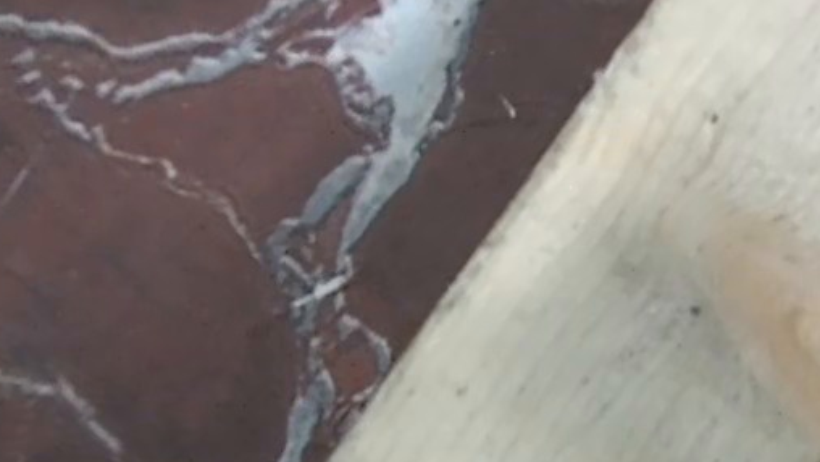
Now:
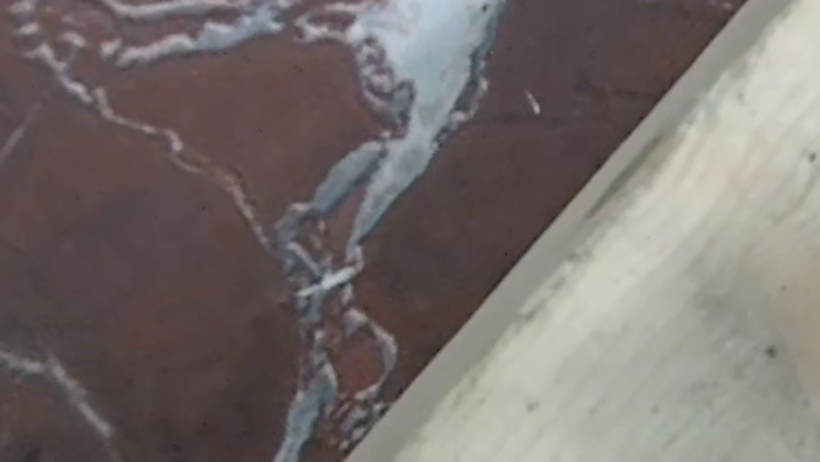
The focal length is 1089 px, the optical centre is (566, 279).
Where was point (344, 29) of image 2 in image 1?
[324, 53]
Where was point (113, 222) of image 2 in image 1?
[115, 248]
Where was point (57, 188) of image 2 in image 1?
[61, 220]
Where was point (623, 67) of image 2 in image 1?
[595, 67]
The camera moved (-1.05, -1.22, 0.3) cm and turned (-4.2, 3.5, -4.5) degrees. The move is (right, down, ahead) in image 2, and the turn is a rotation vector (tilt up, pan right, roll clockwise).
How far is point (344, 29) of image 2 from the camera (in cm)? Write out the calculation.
Same point in image 1: (324, 53)
Lens distortion: small, but non-square pixels can throw off triangulation
Depth by eye ≈ 14.1 cm
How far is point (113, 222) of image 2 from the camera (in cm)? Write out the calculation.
Same point in image 1: (115, 248)
Lens distortion: small
Without the rotation = (115, 248) rotated by (4.2, -3.5, 4.5) degrees = (39, 127)
Parallax in y = 127 - 222 = -95 px
Pixels from centre = 127 - 279 = -152 px
Depth = (focal length · move down - pixels from centre · move ahead) / parallax = (1089 · (-1.22) - (-152) · 0.3) / (-95) = (-1328.58 - (-45.6)) / (-95) = -1282.98 / (-95) = 13.5 cm
